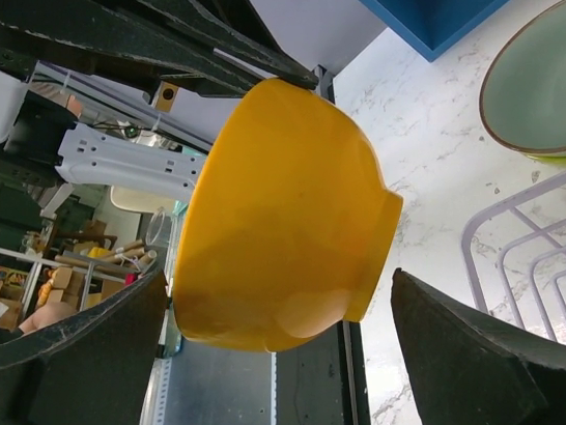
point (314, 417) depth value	45 centimeters
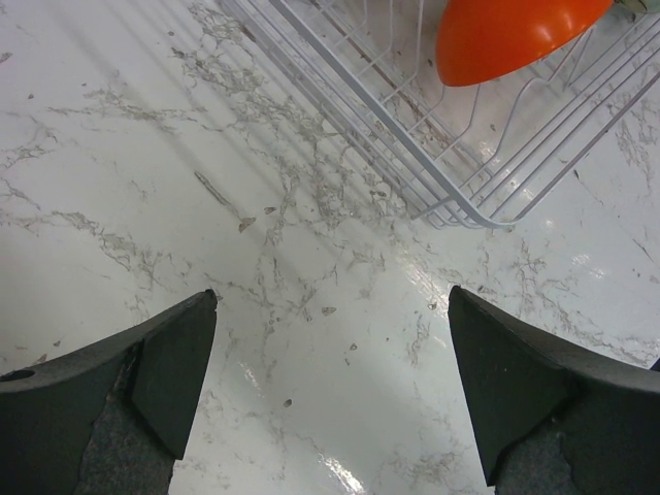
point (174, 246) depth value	30 centimeters
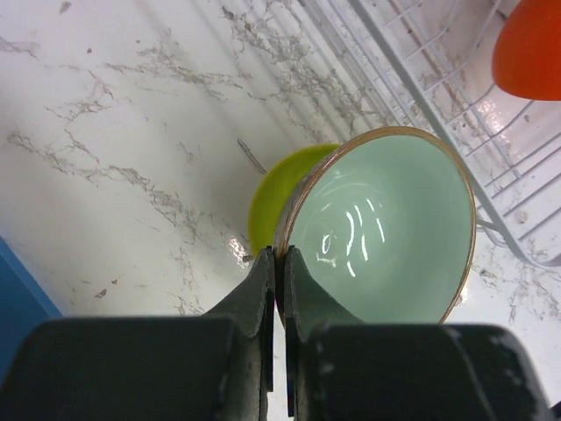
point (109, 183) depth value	28 centimeters
